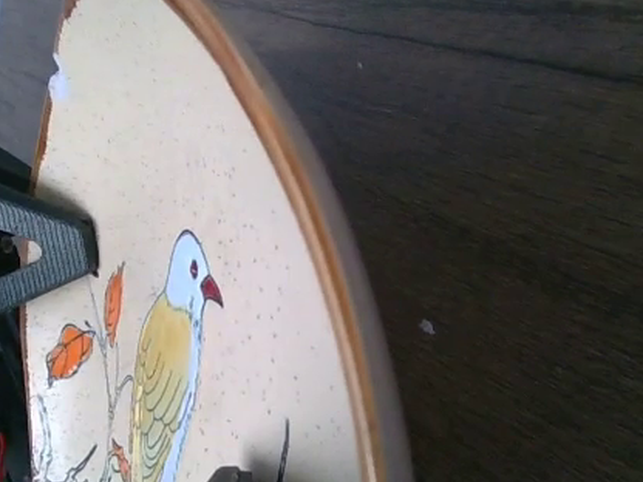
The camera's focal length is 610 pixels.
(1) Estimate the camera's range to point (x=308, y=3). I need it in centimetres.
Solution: approximately 19.8 cm
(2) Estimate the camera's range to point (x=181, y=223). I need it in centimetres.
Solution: approximately 12.6 cm
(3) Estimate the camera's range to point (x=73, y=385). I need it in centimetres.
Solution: approximately 18.6 cm
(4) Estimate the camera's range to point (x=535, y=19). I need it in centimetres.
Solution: approximately 13.5 cm
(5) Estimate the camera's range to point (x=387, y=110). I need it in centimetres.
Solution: approximately 16.6 cm
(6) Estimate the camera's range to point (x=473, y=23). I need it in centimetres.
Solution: approximately 14.8 cm
